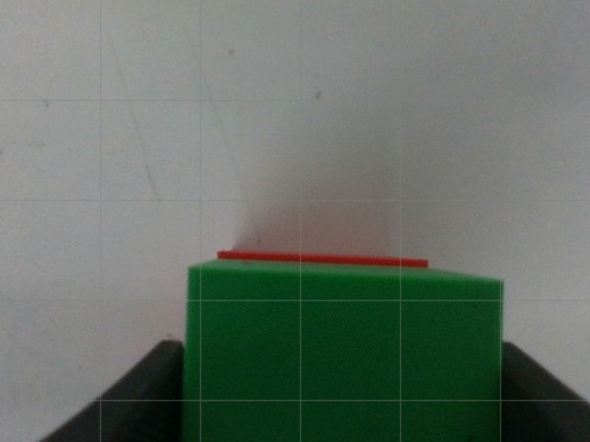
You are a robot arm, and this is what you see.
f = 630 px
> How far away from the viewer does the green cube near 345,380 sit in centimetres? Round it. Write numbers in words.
ten centimetres
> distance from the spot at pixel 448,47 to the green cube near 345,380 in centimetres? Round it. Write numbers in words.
fourteen centimetres
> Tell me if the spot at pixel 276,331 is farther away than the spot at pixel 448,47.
no
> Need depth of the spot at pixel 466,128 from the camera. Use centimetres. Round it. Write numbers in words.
twenty centimetres
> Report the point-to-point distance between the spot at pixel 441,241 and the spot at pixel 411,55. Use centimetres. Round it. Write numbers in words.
six centimetres
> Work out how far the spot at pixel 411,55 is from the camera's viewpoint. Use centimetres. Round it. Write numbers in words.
twenty centimetres
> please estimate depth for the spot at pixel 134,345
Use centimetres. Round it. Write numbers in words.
nineteen centimetres
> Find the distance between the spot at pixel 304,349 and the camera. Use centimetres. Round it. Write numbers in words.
ten centimetres
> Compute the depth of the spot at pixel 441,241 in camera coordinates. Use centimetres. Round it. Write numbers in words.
twenty centimetres
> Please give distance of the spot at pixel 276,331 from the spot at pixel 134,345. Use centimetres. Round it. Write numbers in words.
ten centimetres
